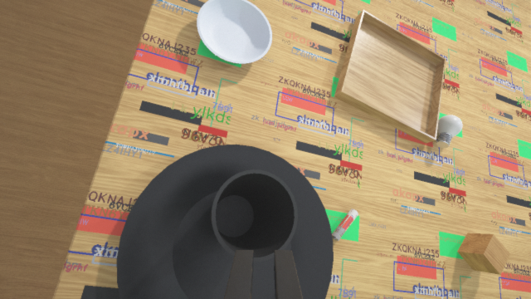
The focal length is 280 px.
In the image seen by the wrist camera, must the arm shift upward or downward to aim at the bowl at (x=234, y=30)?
Up
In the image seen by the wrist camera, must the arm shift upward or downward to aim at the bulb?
Up
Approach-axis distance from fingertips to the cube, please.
Approximately 18.0 cm
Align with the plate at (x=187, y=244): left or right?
Left
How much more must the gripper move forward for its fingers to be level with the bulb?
Approximately 26.5 cm
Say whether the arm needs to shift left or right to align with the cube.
Right
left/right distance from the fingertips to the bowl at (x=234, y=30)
Left 3.9 cm
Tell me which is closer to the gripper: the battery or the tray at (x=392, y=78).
The battery
